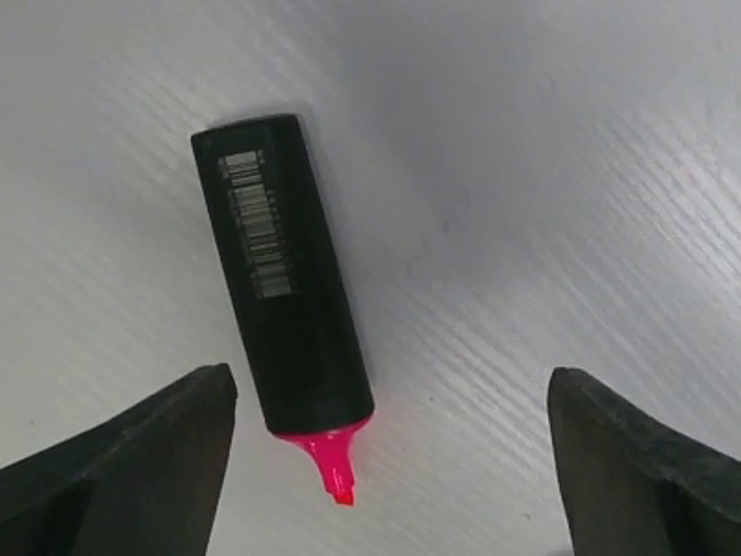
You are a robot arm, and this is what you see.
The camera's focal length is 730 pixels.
- the black barrel at pixel (282, 280) left-right relation to gripper: Left
- forward distance from the fingertips along the gripper's axis to the black barrel at pixel (282, 280): 0.02 m
